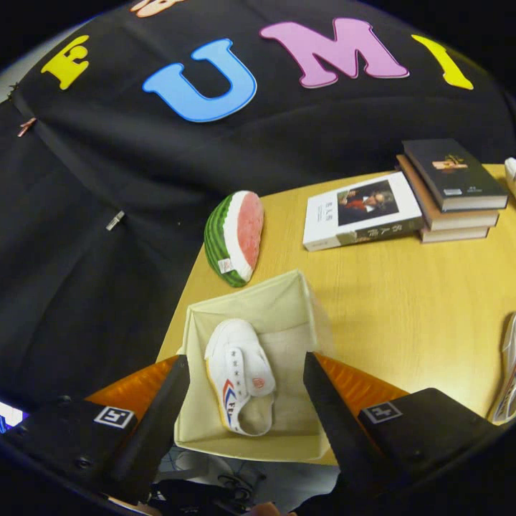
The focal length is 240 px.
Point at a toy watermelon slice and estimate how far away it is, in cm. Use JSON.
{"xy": [233, 238], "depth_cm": 54.8}
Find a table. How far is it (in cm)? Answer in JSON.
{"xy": [413, 307], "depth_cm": 33.8}
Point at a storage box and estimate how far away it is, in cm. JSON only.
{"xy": [276, 300], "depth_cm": 34.0}
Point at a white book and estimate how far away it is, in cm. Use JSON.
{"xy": [359, 211], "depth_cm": 46.1}
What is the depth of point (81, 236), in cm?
78.1
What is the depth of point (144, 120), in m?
0.597
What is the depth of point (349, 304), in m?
0.414
